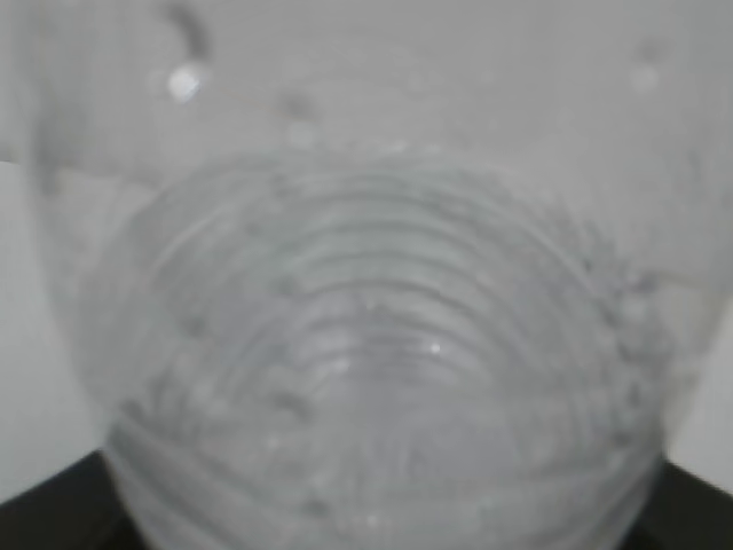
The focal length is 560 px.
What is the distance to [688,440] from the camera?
30.0 centimetres

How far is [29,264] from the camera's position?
373 mm

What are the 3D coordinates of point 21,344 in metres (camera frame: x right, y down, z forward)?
(-0.195, 0.051, 0.317)

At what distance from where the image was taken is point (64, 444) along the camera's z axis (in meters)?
0.270

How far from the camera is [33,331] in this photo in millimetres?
326

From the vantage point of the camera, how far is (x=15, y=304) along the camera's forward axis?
343mm

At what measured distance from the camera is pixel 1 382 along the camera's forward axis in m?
0.296

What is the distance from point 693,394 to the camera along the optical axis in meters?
0.325

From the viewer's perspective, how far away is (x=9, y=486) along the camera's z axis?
25.0cm

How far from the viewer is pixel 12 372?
0.301 metres
